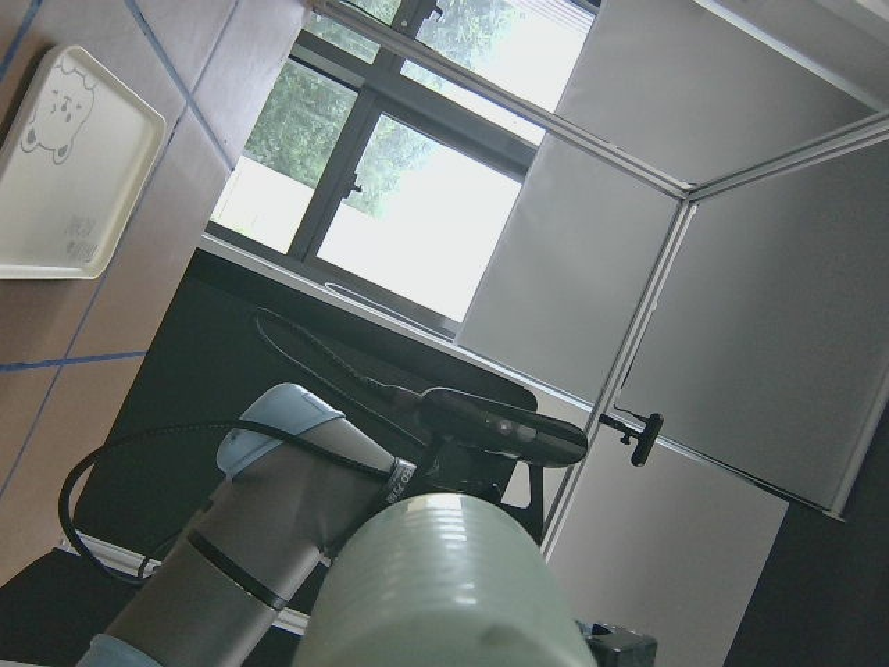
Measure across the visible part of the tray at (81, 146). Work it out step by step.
Physical size ≈ 22.3 cm
Opposite edges: (21, 279), (113, 76)
Size in pixels = √((113 − 21)² + (279 − 76)²) = 223 px
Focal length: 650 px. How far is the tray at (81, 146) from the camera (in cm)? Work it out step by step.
Distance from the camera = focal length × physical size ÷ size in pixels = 650 × 22.3 ÷ 223 = 65.0 cm
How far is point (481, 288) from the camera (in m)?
2.426
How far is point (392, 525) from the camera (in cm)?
26.6
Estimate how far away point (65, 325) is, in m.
0.818
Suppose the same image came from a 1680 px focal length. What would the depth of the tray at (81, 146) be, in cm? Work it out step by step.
Distance from the camera = focal length × physical size ÷ size in pixels = 1680 × 22.3 ÷ 223 = 168.0 cm
